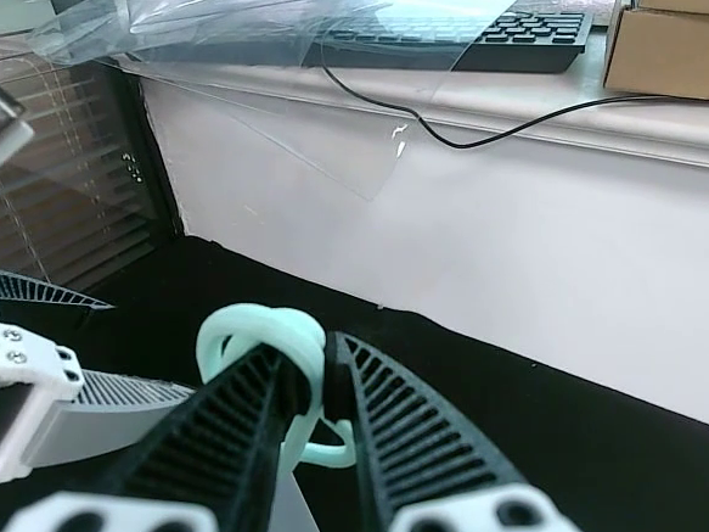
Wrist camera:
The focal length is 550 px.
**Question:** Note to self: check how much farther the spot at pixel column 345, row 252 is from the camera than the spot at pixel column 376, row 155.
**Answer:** 11 cm.

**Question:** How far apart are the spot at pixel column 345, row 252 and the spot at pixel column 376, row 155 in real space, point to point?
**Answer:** 15 cm.

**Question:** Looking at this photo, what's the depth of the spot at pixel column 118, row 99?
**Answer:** 71 cm.

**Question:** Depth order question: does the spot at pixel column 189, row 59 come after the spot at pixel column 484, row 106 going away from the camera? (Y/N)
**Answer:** Y.

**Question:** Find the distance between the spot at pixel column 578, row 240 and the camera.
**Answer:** 45 cm.

